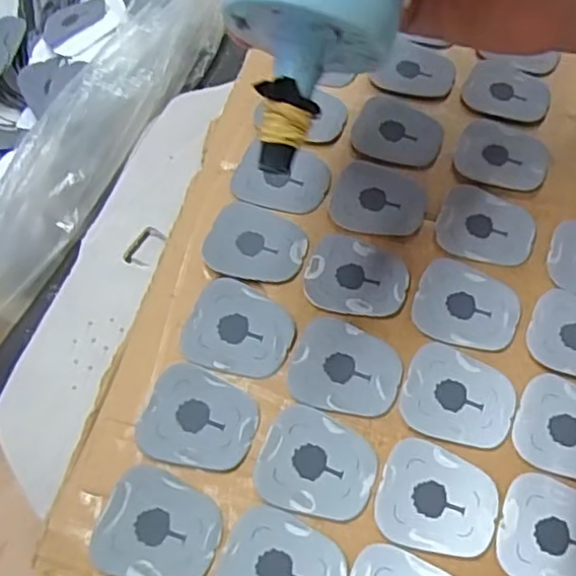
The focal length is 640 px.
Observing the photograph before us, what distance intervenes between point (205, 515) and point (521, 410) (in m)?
0.116

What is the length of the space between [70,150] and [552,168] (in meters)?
0.216

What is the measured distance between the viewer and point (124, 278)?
254 millimetres

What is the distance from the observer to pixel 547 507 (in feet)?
0.690

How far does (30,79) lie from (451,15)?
241 mm

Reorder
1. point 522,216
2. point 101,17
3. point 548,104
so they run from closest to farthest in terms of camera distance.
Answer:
point 522,216
point 548,104
point 101,17

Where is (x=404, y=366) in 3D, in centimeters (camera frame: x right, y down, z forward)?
(4.2, 2.8, 23.1)

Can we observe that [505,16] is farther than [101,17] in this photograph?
No

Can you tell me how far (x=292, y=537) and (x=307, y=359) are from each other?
2.39 inches

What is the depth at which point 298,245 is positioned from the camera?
0.254 metres

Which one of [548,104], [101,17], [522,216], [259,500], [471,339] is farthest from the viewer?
[101,17]

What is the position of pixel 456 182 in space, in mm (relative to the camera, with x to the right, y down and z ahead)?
(72, -45, 272)

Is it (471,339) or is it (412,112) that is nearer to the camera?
(471,339)

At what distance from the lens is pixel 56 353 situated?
0.240 meters

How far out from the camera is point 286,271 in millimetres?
248

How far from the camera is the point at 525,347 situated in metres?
0.237

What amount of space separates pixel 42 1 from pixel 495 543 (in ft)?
1.225

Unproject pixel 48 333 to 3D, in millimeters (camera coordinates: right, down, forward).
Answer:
(-92, 17, 244)

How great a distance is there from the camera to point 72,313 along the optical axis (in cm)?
24.7

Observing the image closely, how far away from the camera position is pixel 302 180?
0.269 metres

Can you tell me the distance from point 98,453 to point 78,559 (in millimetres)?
34

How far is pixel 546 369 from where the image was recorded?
0.765 feet
